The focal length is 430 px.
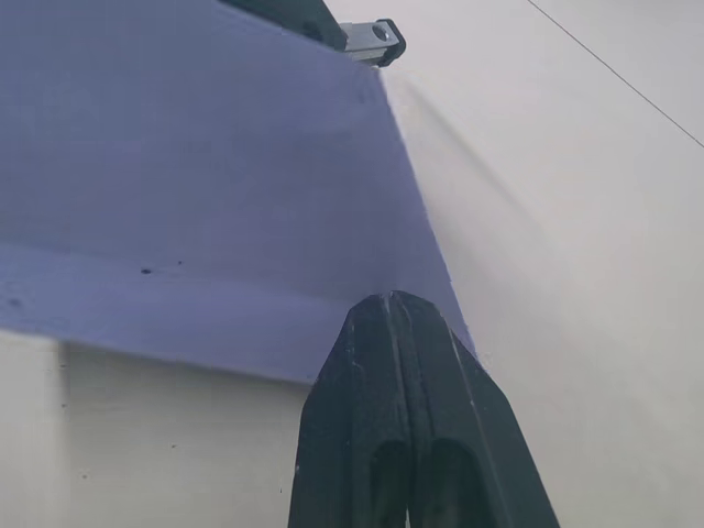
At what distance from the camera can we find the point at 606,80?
10.97 inches

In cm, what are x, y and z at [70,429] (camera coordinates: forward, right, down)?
(10.2, -6.8, 4.1)

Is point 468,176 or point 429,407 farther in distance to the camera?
point 468,176

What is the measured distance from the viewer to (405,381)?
0.06 meters

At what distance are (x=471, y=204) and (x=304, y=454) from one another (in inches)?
5.71

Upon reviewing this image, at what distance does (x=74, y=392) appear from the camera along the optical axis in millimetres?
104

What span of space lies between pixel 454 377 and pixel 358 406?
16 millimetres

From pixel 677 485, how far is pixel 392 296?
0.11 meters

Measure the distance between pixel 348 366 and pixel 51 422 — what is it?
8.4cm

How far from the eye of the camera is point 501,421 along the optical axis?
0.06m

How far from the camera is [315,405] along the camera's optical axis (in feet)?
0.21

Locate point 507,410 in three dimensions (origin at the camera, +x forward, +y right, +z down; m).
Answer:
(0.065, 0.023, 0.023)

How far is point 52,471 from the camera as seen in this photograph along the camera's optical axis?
99 mm

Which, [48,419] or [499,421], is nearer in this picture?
[499,421]

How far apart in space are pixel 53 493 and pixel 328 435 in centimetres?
8.0

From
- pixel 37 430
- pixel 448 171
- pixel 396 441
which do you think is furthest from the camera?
pixel 448 171

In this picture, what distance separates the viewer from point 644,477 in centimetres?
12.5

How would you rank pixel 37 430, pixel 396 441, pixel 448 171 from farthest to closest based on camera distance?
pixel 448 171, pixel 37 430, pixel 396 441

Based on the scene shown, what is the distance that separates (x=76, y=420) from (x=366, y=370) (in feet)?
0.27

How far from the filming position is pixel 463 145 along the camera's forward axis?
20.8 centimetres

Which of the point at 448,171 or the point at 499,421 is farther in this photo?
the point at 448,171

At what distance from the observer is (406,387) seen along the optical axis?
0.208 feet

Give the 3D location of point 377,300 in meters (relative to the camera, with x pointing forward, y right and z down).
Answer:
(0.085, 0.005, 0.008)
